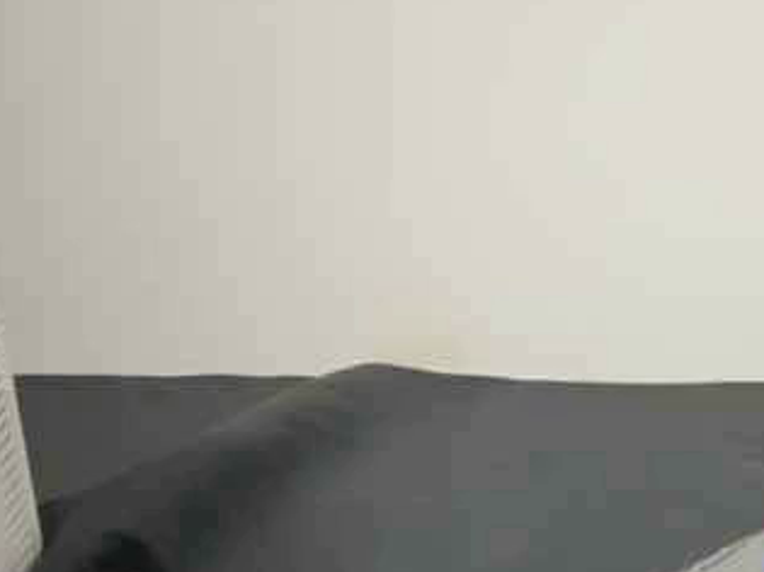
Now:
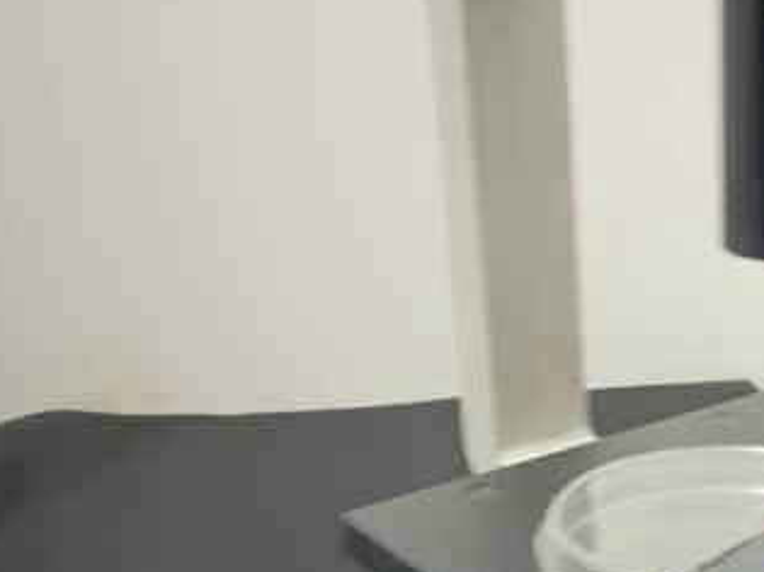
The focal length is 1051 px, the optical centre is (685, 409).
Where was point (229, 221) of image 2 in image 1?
[549, 193]
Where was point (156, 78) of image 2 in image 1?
[498, 50]
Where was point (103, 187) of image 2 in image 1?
[439, 154]
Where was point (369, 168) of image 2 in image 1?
[687, 147]
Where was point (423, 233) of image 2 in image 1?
[731, 215]
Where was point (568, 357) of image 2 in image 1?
out of view
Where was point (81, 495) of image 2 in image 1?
[408, 449]
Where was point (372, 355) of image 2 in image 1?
[667, 334]
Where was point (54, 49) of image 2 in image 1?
[409, 18]
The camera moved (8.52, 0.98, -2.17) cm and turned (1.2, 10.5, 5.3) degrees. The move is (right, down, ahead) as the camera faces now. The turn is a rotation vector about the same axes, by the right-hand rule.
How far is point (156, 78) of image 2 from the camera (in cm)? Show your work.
Same point in image 1: (498, 50)
Lens distortion: too large to triangulate
Depth by eye ~ 83.2 cm
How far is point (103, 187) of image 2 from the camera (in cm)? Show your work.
Same point in image 1: (439, 154)
Lens distortion: too large to triangulate
Depth by eye ~ 85.1 cm
